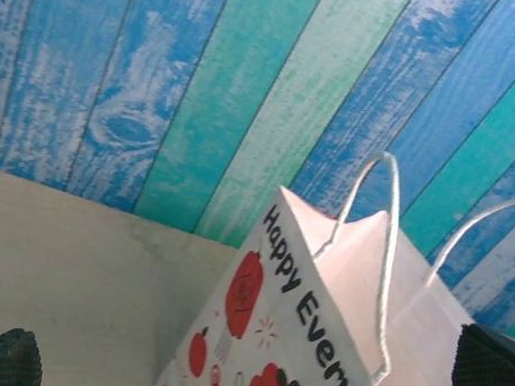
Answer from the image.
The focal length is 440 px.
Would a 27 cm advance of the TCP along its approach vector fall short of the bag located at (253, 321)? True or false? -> false
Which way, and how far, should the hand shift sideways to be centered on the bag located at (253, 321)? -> Lining my fingers up with the bag located at (253, 321) takes a sideways move of 0.5 cm right.
